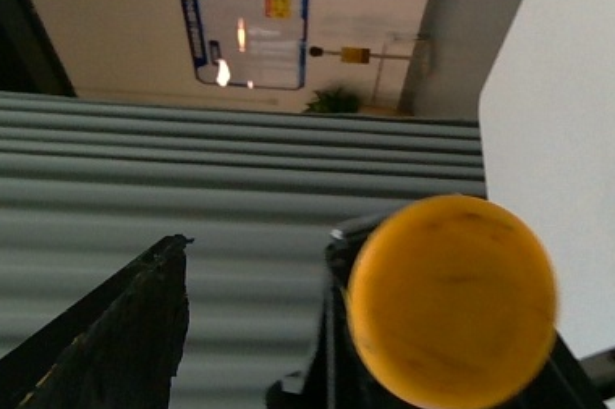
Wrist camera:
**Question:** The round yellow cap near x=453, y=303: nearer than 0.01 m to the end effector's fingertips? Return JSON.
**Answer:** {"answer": false}

